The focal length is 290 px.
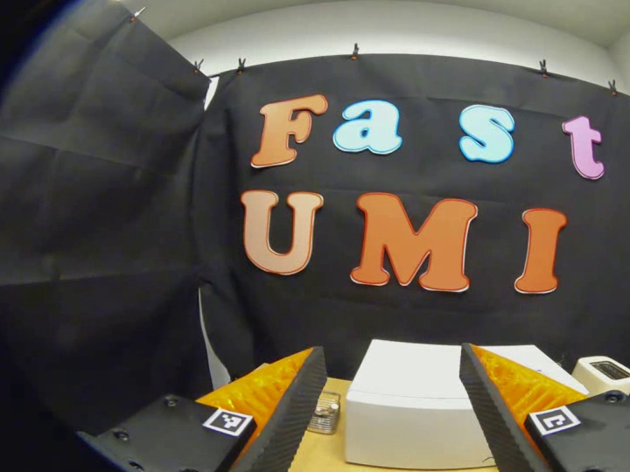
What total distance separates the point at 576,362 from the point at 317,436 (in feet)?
2.875

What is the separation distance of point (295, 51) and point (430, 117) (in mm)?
737

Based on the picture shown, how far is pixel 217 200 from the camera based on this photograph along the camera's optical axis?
111.5 cm

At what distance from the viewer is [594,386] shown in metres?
0.310

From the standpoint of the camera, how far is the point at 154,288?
0.923m

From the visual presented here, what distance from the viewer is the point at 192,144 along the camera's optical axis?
3.725 feet

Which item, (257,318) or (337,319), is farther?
(257,318)

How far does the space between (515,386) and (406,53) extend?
1178 millimetres

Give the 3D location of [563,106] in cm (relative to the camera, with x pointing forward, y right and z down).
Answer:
(61.0, 86.4, -56.0)

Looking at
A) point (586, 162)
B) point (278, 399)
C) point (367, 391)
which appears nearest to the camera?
point (278, 399)

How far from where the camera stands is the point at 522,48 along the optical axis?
679 mm

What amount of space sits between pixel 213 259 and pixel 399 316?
0.761m

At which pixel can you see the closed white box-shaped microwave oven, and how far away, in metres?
[410,425], 0.316 metres

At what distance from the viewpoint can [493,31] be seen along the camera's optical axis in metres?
0.719

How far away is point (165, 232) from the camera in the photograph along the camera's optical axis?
1013 mm

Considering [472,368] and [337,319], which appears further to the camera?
[337,319]

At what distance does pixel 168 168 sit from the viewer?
40.59 inches

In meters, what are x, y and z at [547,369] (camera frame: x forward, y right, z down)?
(0.324, 0.398, 0.292)
